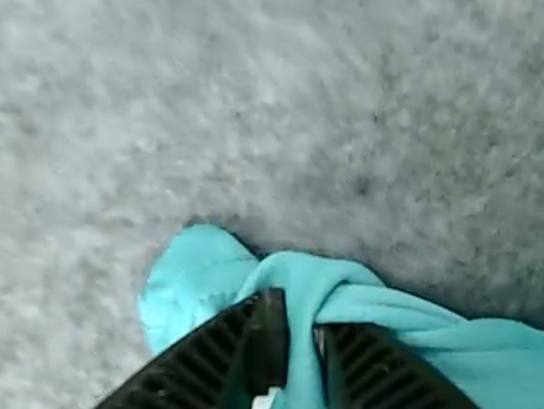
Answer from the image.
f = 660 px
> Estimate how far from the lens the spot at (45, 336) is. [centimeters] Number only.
14.4
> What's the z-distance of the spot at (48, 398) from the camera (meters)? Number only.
0.150
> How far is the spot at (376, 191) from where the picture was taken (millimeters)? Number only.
128
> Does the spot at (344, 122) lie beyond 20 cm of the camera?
no
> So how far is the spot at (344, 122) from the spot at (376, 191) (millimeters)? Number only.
15
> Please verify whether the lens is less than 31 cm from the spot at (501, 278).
yes
